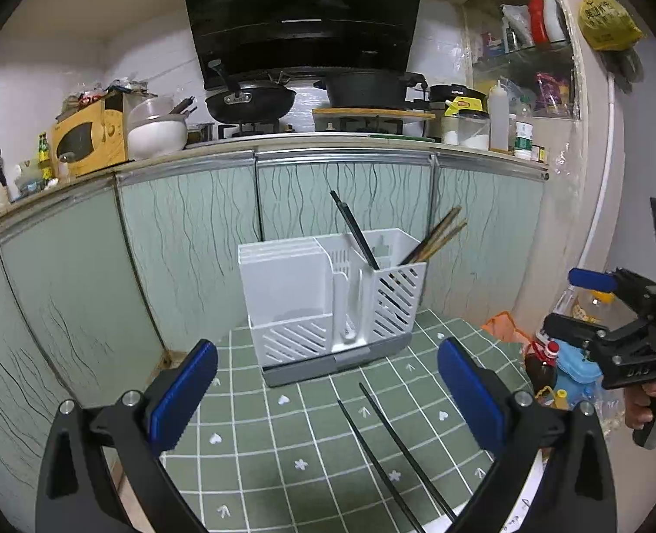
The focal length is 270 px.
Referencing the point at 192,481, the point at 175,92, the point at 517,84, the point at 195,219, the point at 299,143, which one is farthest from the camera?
the point at 175,92

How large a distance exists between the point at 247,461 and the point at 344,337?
21.2 cm

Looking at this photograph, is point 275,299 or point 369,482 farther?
point 275,299

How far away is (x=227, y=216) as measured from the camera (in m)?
0.652

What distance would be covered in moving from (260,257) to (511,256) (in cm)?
80.2

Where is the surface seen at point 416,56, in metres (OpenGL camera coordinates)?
(0.414, 0.981, -0.915)

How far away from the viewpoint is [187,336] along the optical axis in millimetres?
821

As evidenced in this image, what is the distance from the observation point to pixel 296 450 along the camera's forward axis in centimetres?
25.8

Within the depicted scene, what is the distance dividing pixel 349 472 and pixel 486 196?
725mm

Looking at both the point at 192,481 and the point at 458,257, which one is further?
the point at 458,257

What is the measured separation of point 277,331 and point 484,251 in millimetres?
679

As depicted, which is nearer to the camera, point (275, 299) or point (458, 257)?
point (275, 299)

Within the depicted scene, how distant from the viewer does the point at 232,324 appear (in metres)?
0.802

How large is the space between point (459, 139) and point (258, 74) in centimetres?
69.8

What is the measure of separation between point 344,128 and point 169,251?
70.6 cm

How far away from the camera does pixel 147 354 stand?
735mm

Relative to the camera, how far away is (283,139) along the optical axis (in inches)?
22.96

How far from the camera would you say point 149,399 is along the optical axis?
0.063 metres

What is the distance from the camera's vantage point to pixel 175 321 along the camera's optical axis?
0.792 metres

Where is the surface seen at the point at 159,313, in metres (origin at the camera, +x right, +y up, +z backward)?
(-0.575, -0.159, -0.775)

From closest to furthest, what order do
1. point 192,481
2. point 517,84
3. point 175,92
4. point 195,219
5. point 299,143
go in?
point 192,481 → point 299,143 → point 195,219 → point 517,84 → point 175,92

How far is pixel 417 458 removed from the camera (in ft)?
0.791

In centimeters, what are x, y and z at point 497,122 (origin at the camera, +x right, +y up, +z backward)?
(53.1, 45.0, -62.3)
